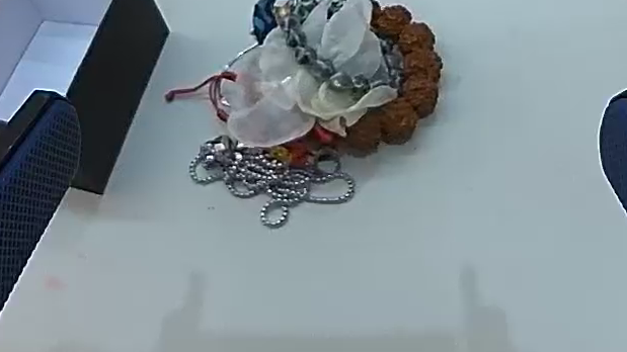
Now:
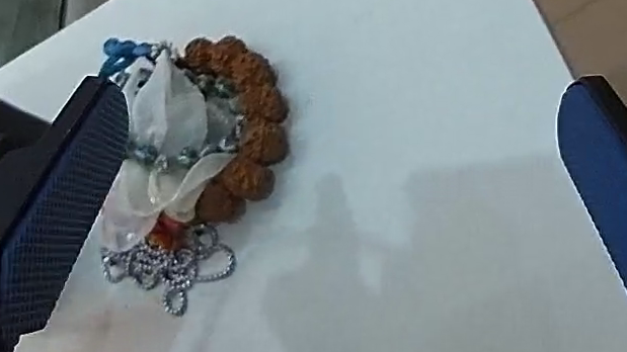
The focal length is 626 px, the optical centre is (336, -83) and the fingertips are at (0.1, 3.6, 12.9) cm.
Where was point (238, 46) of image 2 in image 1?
[407, 15]
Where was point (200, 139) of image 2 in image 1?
[371, 72]
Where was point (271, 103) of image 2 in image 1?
[437, 67]
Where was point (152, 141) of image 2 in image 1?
[334, 57]
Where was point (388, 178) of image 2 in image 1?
[526, 165]
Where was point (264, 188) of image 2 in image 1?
[405, 135]
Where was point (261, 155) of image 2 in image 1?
[420, 104]
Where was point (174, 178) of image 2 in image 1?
[343, 95]
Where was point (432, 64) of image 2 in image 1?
[572, 81]
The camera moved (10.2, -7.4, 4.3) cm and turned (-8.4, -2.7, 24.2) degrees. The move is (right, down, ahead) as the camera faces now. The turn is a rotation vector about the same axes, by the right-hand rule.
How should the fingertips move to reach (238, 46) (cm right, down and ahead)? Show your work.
Match in image 1: (407, 15)
Lens distortion: small
With the camera's turn undone = (407, 15) rotated by (8.4, 2.7, -24.2) degrees = (450, -118)
Disparity in x = 450 - 238 = 212 px
Pixels from centre = 450 - 336 = 114 px
Depth = (focal length * move right - pixels from centre * move ahead) / disparity = (626 * 10.2 - 114 * 4.3) / 212 = (6385.2 - 490.2) / 212 = 5895 / 212 = 27.8 cm
Right of the camera = (x - centre x) * depth / focal length = (238 - 336) * 27.8 / 626 = -4.4 cm
Down from the camera = (y - centre y) * depth / focal length = (46 - (-83)) * 27.8 / 626 = 5.7 cm
From the fingertips = (right, down, depth) - fingertips = (-4.4, 5.7, 27.8) - (0.1, 3.6, 12.9) = (-4.5, 2.1, 14.9) cm
Would the fingertips close on that exact spot? no
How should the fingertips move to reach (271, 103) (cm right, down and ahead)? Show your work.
Match in image 1: (437, 67)
Lens distortion: small
With the camera's turn undone = (437, 67) rotated by (8.4, 2.7, -24.2) degrees = (498, -83)
Disparity in x = 498 - 271 = 227 px
Pixels from centre = 498 - 336 = 162 px
Depth = (focal length * move right - pixels from centre * move ahead) / disparity = (626 * 10.2 - 162 * 4.3) / 227 = (6385.2 - 696.6) / 227 = 5688.6 / 227 = 25.1 cm
Right of the camera ~ -2.7 cm
Down from the camera ~ 7.7 cm
From the fingertips = (right, down, depth) - fingertips = (-2.7, 7.7, 25.1) - (0.1, 3.6, 12.9) = (-2.8, 4.1, 12.2) cm
Would the fingertips close on that exact spot? no
